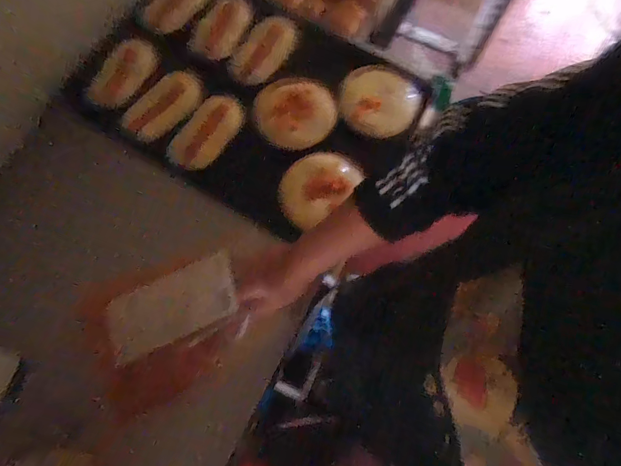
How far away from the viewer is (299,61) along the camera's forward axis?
0.69 metres

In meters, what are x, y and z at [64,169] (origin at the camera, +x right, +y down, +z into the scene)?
(-0.423, -0.109, 0.626)

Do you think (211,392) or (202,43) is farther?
(202,43)

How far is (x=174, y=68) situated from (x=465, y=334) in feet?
2.27

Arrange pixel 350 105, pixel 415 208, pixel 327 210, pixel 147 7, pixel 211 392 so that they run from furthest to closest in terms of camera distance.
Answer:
pixel 147 7
pixel 350 105
pixel 327 210
pixel 211 392
pixel 415 208

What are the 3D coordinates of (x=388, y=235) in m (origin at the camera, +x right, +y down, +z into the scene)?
(0.100, 0.003, 0.461)

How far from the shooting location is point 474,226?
0.42 m

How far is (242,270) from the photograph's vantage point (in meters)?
0.53

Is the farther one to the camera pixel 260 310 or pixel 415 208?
pixel 260 310

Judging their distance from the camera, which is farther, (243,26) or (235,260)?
(243,26)

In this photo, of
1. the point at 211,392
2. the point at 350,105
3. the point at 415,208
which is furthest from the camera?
the point at 350,105

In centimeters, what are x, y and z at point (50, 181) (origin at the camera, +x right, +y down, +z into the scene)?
(-43.8, -8.7, 61.2)

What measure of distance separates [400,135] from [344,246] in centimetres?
30.6

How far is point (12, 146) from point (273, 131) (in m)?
0.42

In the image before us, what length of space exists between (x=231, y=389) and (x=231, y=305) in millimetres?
113

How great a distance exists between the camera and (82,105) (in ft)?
2.11

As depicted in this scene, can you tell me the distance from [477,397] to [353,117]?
55.6 cm

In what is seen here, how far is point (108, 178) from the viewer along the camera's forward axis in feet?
2.15

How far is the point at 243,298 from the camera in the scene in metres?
0.52

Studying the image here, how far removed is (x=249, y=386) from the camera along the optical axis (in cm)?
49.8

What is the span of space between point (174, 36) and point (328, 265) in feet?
1.82

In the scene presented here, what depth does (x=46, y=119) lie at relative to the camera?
0.61m

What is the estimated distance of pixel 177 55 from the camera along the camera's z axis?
70.6 cm
